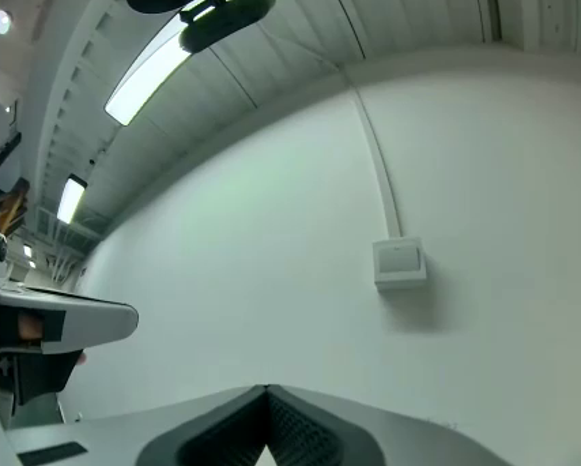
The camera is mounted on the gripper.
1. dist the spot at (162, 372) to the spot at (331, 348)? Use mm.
547 mm.
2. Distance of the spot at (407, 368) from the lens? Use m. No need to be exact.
0.26 m.
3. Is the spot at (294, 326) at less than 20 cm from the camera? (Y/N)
N.
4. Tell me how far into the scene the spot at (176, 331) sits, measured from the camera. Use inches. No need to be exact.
21 in.
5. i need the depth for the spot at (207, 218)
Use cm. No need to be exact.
79 cm.
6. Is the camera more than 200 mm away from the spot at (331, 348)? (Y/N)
Y.
